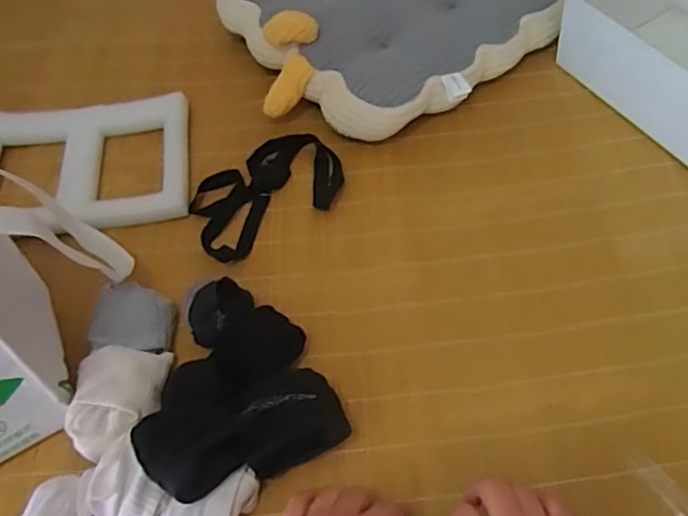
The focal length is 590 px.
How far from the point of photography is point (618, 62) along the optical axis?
749 mm

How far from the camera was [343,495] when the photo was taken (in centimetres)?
49.9

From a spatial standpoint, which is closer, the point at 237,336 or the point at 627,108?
the point at 237,336

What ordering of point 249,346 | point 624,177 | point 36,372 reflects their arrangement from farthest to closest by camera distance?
1. point 624,177
2. point 249,346
3. point 36,372

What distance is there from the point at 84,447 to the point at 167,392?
8.4 cm

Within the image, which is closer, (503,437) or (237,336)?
(503,437)

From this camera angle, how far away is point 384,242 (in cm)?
70.8

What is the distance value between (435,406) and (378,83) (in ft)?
1.361

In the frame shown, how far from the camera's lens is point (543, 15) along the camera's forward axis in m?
0.837

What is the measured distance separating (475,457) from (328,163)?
40.7 cm

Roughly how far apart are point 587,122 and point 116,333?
2.080ft

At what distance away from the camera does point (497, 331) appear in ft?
2.070

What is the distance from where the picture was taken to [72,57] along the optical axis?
95.9cm

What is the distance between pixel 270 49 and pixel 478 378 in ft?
1.773

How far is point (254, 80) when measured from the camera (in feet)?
2.899

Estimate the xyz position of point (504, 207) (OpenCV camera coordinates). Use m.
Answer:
(0.196, -0.062, 0.708)

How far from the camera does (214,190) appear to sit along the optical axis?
76.8 centimetres

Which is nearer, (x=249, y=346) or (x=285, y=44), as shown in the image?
(x=249, y=346)

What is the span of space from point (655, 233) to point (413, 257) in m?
0.283

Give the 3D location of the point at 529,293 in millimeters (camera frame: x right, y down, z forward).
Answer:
(206, 39, 647)

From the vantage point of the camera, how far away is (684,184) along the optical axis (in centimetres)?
70.8

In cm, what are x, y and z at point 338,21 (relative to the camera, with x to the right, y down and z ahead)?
(-0.8, -35.0, 86.2)

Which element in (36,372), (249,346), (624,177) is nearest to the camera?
(36,372)
